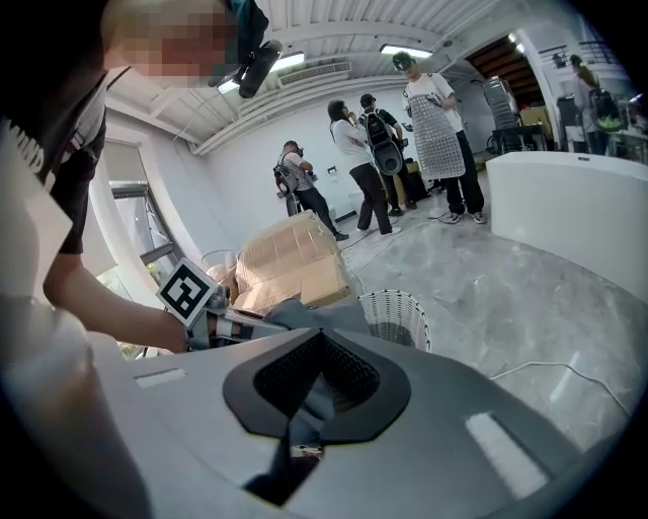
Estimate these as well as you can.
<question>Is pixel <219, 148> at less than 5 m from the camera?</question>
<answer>yes</answer>
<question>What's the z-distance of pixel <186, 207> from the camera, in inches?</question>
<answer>about 59.4 in</answer>
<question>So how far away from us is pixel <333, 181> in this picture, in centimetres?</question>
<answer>about 280.3 cm</answer>
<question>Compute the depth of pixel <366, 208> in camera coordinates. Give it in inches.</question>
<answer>about 68.9 in</answer>
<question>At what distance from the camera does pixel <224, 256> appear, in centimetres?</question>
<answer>about 195.1 cm</answer>
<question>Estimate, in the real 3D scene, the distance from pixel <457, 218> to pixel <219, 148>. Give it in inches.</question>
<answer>about 151.9 in</answer>
